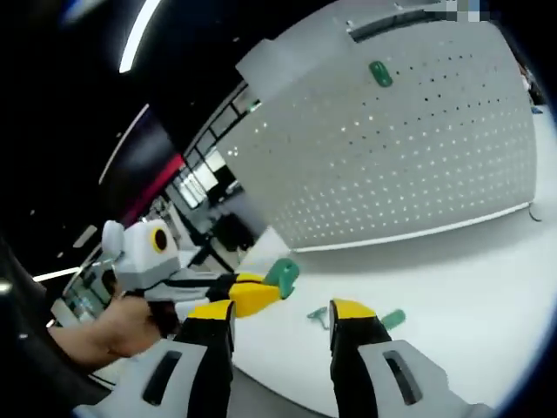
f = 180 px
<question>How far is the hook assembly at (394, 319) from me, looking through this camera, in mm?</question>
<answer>211mm</answer>
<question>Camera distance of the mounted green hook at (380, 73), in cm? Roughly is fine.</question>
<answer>18cm</answer>
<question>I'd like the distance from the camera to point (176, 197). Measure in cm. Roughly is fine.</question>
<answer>502cm</answer>
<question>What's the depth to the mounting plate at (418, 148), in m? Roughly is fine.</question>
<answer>0.22m</answer>
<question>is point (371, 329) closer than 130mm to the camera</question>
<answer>yep</answer>
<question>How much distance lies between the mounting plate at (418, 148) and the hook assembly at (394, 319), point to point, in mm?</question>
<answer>271mm</answer>
